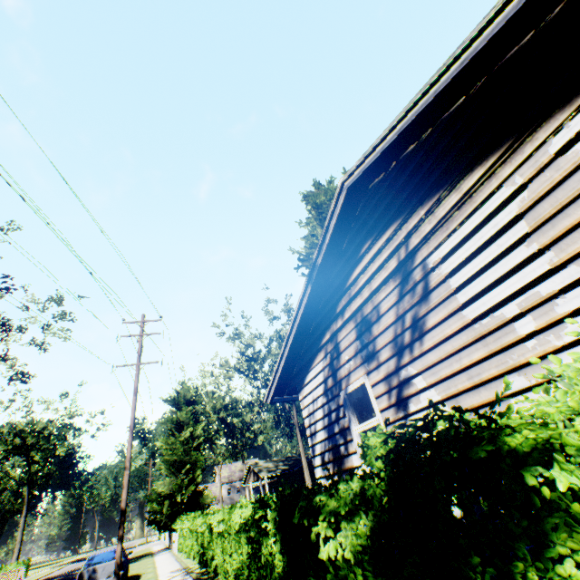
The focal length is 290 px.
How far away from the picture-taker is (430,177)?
14.6ft

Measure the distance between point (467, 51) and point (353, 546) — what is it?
5501 mm

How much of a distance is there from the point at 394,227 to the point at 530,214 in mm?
2087

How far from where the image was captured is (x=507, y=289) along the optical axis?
11.1 feet

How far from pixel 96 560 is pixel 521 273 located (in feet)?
64.5

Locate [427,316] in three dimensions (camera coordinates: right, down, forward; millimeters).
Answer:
(2069, 403, 4371)

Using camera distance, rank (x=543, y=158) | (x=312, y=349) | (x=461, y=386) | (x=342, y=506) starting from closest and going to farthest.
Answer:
1. (x=342, y=506)
2. (x=543, y=158)
3. (x=461, y=386)
4. (x=312, y=349)

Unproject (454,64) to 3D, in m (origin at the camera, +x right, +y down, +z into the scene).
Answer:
(2.03, -2.78, 3.58)

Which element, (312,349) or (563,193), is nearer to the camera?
(563,193)

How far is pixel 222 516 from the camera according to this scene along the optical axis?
34.3 ft

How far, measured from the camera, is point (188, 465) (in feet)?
101

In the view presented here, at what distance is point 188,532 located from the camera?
1892 centimetres

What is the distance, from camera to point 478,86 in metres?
3.83

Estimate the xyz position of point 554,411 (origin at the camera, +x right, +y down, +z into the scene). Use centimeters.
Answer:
(148, 68, 162)

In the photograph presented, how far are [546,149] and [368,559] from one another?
14.7 feet

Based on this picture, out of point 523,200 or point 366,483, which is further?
point 523,200

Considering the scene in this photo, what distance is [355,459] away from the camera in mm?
5730

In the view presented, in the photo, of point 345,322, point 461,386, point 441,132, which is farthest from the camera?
point 345,322

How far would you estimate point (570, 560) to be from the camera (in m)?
1.44

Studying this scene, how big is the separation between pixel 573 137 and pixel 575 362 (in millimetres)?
2741

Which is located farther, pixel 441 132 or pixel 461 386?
pixel 441 132

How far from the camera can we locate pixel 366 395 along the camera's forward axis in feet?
28.7

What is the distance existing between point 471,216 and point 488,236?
383 millimetres
